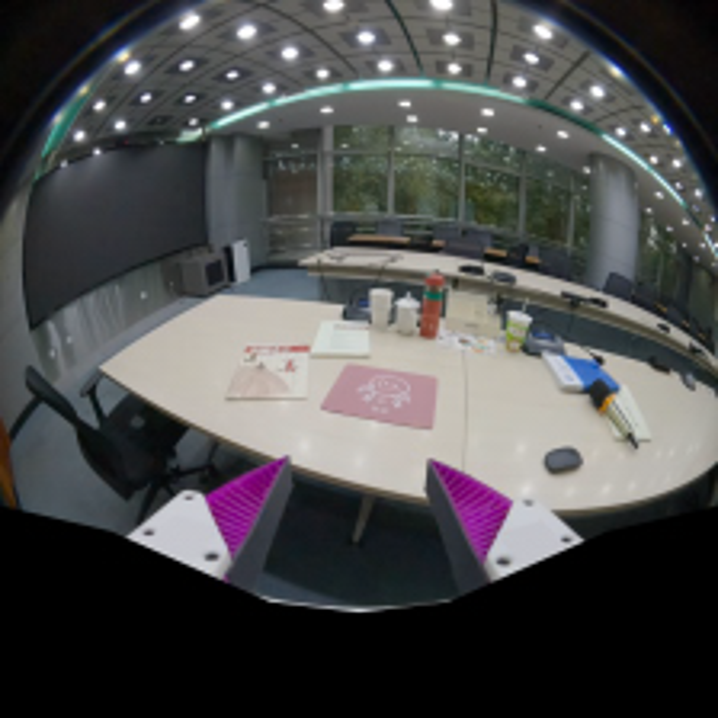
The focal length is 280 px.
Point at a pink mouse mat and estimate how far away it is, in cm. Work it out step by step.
Location: (379, 395)
Edge pixels: (334, 387), (435, 404)
Span in pixels = sqrt((435 - 334)**2 + (404 - 387)**2) = 102 px
Real span ~ 25.7 cm
Distance = focal length * real span / span in pixels = 280 * 25.7 / 102 = 70.5 cm
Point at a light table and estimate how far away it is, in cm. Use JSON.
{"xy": [322, 434], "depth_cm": 57.4}
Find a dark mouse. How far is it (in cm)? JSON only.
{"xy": [562, 459], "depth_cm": 44.9}
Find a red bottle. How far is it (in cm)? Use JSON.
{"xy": [434, 309], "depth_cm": 92.6}
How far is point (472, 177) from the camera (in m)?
4.252
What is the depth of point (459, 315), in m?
1.031
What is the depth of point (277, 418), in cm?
61.1
